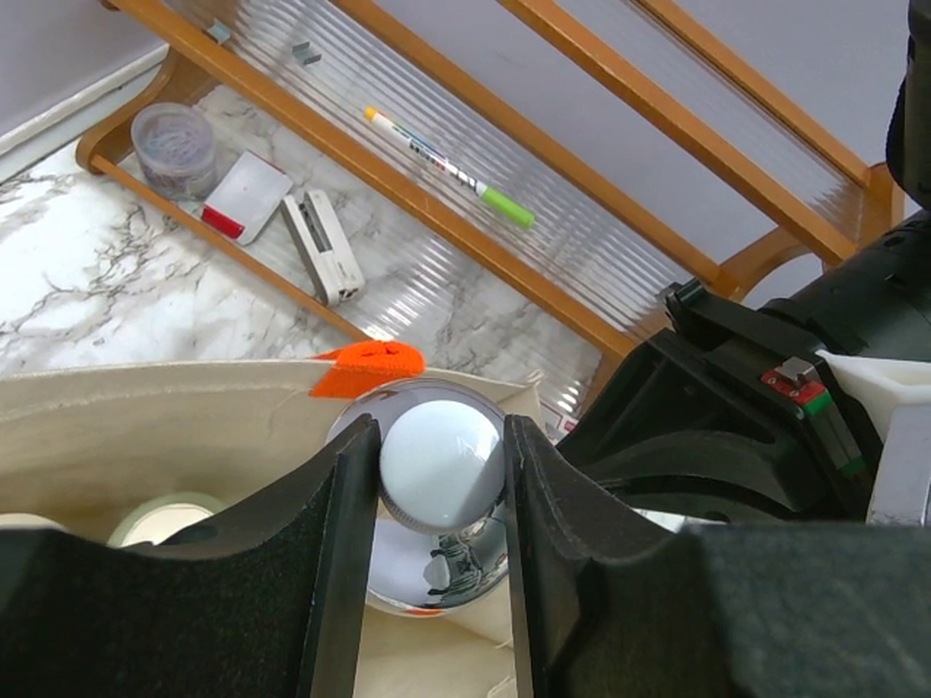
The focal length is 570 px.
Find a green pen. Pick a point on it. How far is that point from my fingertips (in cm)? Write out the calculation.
Where the fingertips would meet: pixel (443, 427), depth ≈ 14.9 cm
Green pen: pixel (402, 137), depth ≈ 40.0 cm
Forward = object depth − fingertip depth = 40.0 − 14.9 = 25.1 cm
Right of the fingertips ≈ -4.1 cm
Down from the fingertips ≈ -17.3 cm
Total distance = √(forward² + right² + down²) = √(25.1² + (-4.1)² + (-17.3)²) = 30.8 cm
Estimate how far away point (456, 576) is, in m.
0.164
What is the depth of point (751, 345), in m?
0.178
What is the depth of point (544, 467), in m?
0.103
